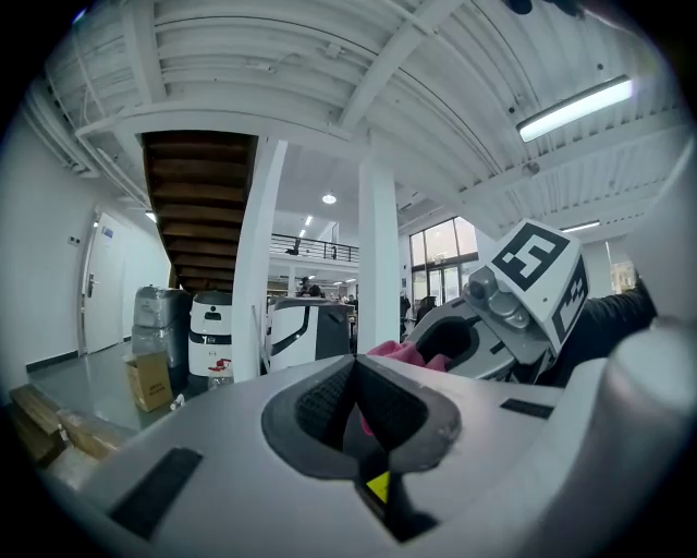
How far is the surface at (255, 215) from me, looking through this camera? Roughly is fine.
100 cm
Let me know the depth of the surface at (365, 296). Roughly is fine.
121 cm
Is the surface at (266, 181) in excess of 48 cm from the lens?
yes
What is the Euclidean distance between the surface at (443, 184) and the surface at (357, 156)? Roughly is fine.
124 cm
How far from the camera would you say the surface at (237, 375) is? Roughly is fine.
84 cm
